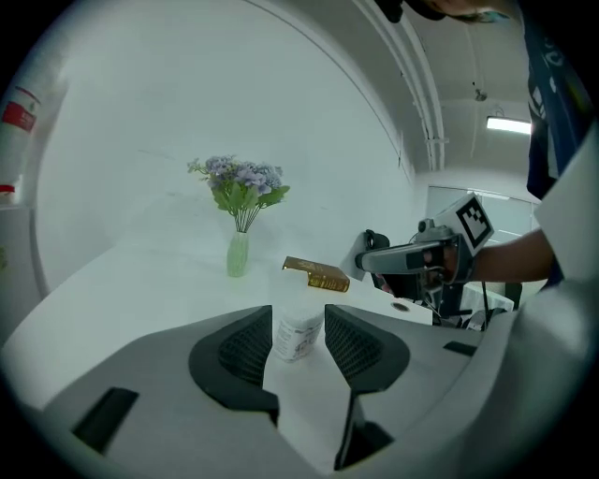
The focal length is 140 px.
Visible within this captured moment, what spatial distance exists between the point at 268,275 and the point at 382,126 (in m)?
1.806

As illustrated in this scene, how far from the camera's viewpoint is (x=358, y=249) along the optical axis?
46.98 inches

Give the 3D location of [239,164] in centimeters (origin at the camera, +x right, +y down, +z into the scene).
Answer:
(-13.4, -16.3, 27.4)

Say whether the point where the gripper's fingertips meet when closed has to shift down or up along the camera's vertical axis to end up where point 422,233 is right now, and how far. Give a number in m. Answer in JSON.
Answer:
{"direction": "up", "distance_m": 0.062}

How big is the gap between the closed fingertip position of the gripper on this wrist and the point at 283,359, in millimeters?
125

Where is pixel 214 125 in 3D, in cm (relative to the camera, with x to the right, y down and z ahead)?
(-30.1, -39.8, 37.3)

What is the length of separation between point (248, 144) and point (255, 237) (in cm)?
37.0

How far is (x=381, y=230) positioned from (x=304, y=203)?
1.197 meters

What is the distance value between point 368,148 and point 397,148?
102.0 cm

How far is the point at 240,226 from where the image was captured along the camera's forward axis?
364 millimetres

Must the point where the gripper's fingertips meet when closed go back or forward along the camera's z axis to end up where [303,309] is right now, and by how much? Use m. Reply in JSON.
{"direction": "forward", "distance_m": 0.060}

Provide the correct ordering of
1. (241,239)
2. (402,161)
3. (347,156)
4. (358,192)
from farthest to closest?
(402,161), (358,192), (347,156), (241,239)

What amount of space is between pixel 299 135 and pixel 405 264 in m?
0.711

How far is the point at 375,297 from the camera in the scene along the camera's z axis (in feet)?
1.494

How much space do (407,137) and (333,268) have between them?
2.982m

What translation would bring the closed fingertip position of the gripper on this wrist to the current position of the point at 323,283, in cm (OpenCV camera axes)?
(6.7, 9.2, 33.6)

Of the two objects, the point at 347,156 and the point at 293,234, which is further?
the point at 347,156

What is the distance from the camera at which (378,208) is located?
4.323 ft

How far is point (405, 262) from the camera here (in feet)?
0.478

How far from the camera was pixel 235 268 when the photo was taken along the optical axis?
362 millimetres

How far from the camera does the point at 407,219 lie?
7.663 feet

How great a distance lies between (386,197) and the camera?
1.418 meters

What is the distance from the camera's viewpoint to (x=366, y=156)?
3.327ft

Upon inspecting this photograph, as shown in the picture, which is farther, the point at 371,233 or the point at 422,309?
the point at 371,233

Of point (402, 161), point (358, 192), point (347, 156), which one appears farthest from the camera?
point (402, 161)

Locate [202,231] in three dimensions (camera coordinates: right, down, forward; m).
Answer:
(-0.340, -0.025, 0.435)
